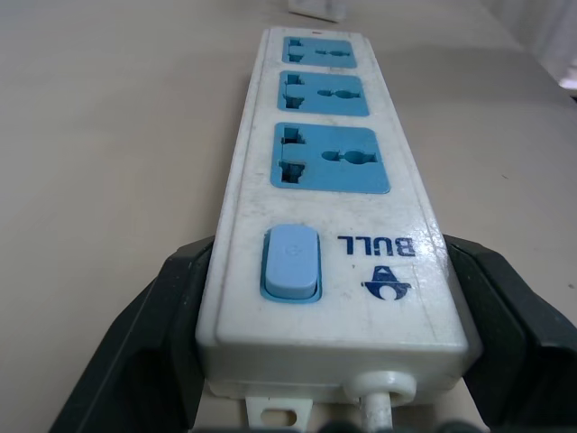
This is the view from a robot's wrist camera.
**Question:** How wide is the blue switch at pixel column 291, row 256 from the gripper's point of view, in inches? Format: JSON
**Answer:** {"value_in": 0.5}

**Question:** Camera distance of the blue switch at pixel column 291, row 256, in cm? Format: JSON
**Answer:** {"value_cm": 7.6}

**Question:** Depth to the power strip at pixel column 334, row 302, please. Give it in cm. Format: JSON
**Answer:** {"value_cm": 7.2}

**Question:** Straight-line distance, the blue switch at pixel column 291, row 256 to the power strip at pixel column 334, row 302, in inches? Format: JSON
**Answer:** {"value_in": 0.5}

